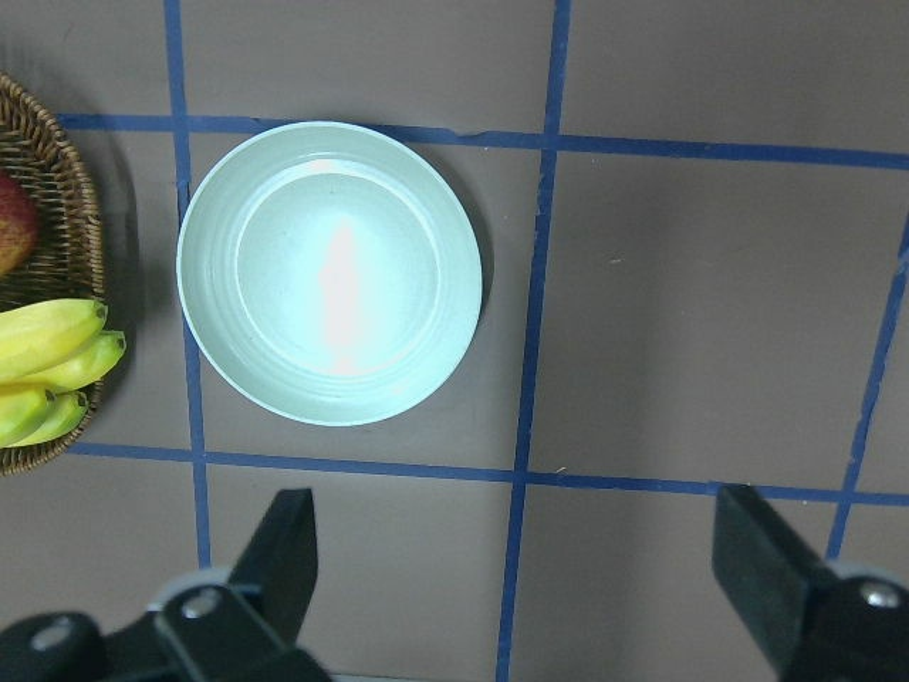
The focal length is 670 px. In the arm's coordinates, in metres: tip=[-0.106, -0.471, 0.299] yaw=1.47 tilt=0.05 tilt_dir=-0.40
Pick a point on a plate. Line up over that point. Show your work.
Plate: pixel (330, 277)
Where the gripper would land: (499, 282)
Gap right in the picture ≈ -0.114 m
Gap up in the picture ≈ 0.006 m
Picture right, in the arm's axes = (cos(yaw), sin(yaw)) = (cos(1.47), sin(1.47)) = (0.101, 0.995)
Picture up, in the arm's axes = (-sin(yaw), cos(yaw)) = (-0.995, 0.101)
Move = gap right * picture right + gap up * picture up = -0.114 * (0.101, 0.995) + 0.006 * (-0.995, 0.101) = (-0.017, -0.113) m
Goal = tip + move = (-0.106, -0.471) + (-0.017, -0.113) = (-0.123, -0.584) m
Distance to move = sqrt((-0.017)^2 + (-0.113)^2) = 0.114 m
Lined up to begin with (within 0.02 m)? 0.114 >= 0.02, so no
